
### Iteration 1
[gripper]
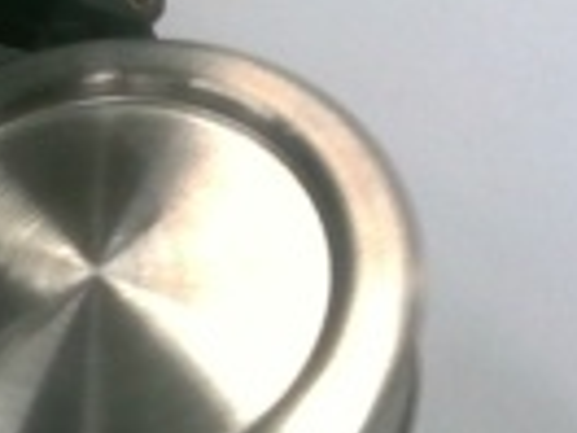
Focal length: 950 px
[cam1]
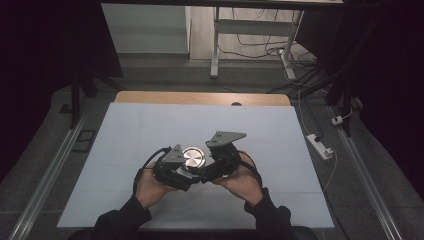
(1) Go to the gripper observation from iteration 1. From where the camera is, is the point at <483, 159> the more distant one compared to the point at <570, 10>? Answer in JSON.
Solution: {"value": false}
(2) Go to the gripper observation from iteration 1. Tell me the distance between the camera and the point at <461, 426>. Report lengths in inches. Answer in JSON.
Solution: {"value_in": 10.8}

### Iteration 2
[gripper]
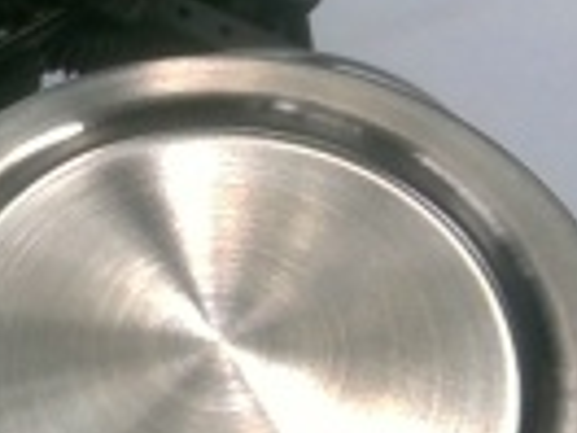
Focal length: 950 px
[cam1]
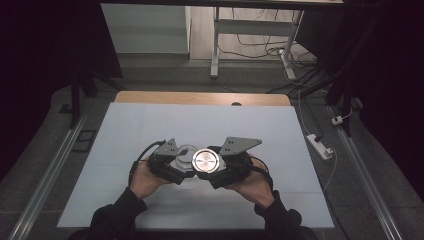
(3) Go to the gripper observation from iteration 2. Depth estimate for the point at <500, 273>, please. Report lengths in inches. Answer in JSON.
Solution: {"value_in": 3.3}

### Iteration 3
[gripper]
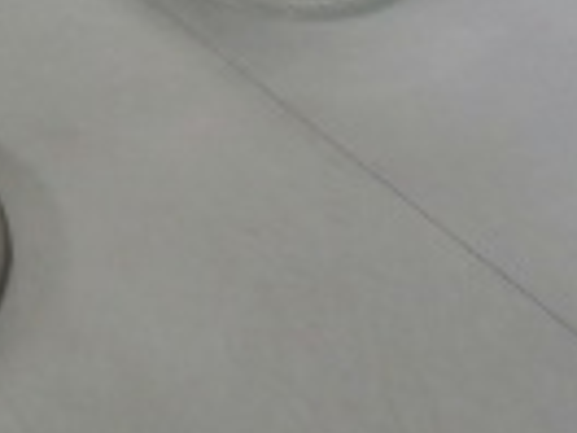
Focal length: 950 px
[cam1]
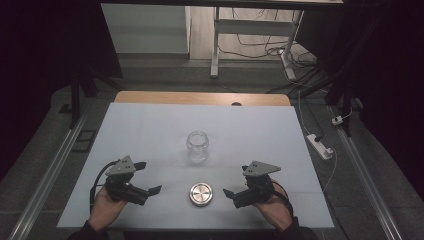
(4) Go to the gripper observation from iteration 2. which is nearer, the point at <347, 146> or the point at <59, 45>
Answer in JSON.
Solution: {"value": "point at <347, 146>"}
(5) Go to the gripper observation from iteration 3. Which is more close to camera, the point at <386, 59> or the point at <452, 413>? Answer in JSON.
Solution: {"value": "point at <452, 413>"}
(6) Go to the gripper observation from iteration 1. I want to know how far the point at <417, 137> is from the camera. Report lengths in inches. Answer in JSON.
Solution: {"value_in": 13.6}
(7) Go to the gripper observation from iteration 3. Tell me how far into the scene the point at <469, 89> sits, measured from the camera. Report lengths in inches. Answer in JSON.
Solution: {"value_in": 9.1}
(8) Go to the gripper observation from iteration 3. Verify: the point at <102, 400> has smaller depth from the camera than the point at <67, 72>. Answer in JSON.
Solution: {"value": true}
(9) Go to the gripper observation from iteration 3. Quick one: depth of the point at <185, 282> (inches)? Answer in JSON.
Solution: {"value_in": 7.6}
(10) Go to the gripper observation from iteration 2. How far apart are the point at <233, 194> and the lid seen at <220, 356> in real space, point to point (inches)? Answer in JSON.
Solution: {"value_in": 0.6}
